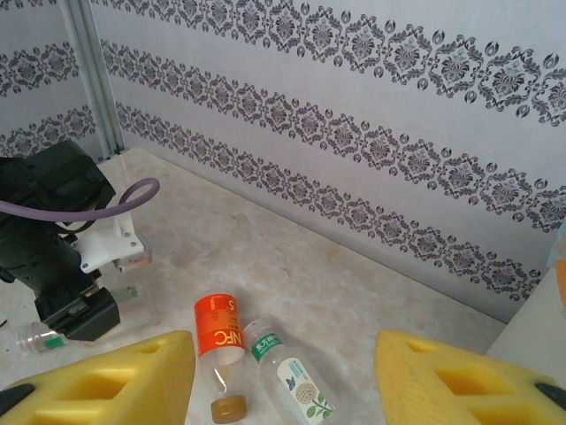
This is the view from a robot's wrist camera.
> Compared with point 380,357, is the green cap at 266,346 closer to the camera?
no
